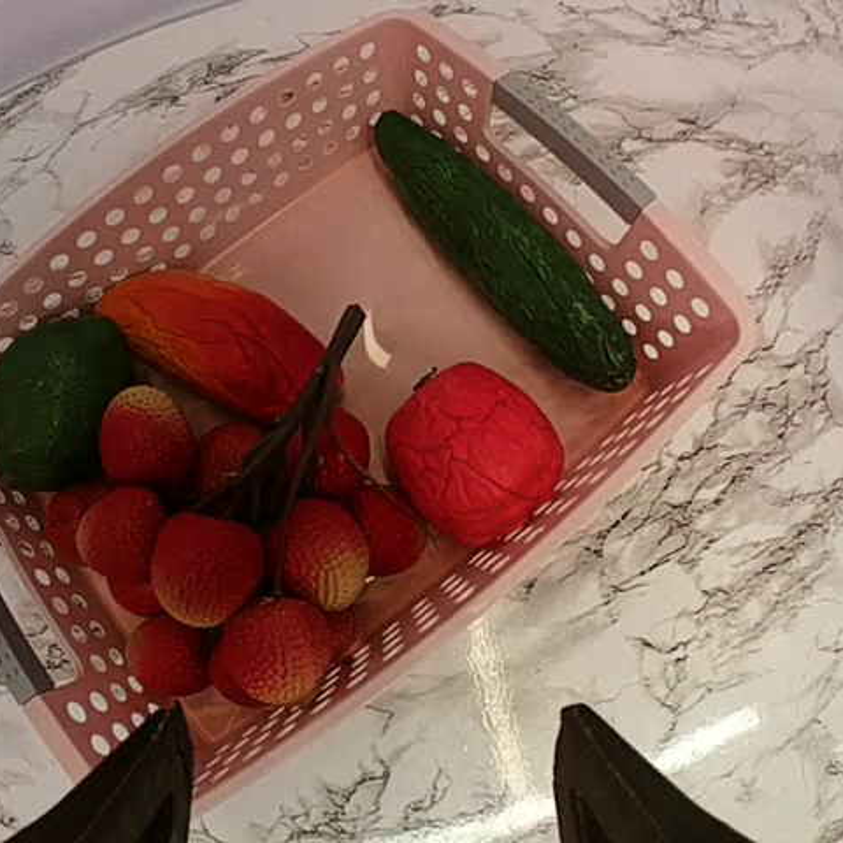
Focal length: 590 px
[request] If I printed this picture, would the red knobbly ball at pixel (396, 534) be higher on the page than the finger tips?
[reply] yes
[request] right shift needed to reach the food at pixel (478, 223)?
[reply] yes
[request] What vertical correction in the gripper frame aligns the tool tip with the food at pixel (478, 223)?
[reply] 6.8 cm up
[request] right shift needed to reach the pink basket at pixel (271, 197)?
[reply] no
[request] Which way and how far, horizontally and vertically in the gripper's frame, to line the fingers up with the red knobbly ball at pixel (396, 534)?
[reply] 1.0 cm to the right, then 4.0 cm down
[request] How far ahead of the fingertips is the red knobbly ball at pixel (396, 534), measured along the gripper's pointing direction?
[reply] 12.3 cm
